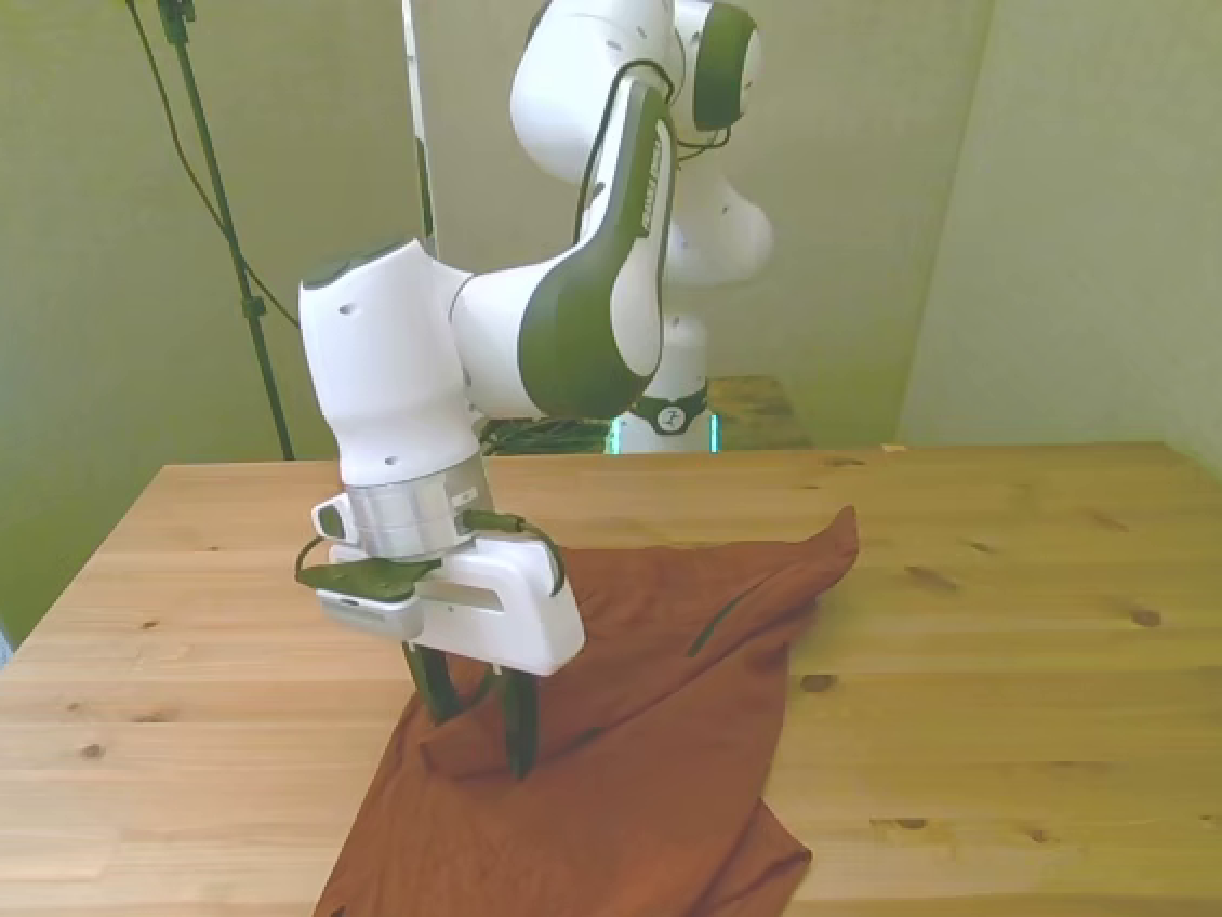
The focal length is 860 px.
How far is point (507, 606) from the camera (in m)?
0.49
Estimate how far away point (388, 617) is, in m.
0.59
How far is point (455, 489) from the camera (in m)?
0.50
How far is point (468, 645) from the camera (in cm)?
53.6
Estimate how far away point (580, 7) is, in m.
0.62
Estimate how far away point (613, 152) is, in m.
0.55
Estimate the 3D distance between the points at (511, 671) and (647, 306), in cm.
23.5
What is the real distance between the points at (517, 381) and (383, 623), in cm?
20.0
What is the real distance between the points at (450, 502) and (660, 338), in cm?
16.1
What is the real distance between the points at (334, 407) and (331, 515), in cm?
9.5
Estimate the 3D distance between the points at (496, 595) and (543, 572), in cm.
3.4
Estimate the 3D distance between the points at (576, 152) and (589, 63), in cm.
5.7
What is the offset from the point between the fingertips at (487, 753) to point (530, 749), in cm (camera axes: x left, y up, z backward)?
-3.1, 1.1, 3.1
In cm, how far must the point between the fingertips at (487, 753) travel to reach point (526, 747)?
4.8
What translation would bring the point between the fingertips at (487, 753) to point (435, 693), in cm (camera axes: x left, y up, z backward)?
3.7, 4.2, -0.4
